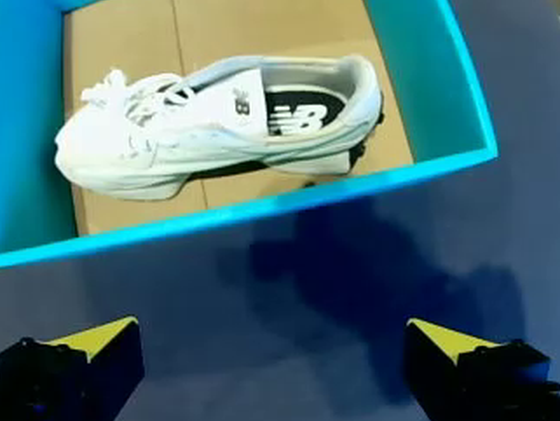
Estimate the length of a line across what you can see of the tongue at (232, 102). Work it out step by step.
Real size ≈ 5.2 cm
Endpoints: (192, 102), (264, 102)
Apparent size = 264 - 192 = 72 px
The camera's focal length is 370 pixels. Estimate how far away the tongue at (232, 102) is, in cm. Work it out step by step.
Depth = focal length · real size / apparent size = 370 · 5.2 / 72 = 26.7 cm
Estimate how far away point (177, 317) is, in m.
0.343
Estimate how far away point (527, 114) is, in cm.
36.1
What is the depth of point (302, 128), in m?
0.310
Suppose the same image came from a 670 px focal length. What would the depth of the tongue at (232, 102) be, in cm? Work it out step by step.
Depth = focal length · real size / apparent size = 670 · 5.2 / 72 = 48.4 cm
